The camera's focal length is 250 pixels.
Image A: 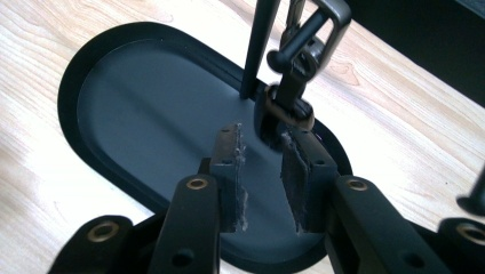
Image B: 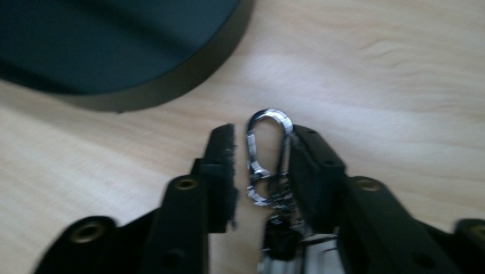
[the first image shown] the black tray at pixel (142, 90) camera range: 25.6 centimetres.
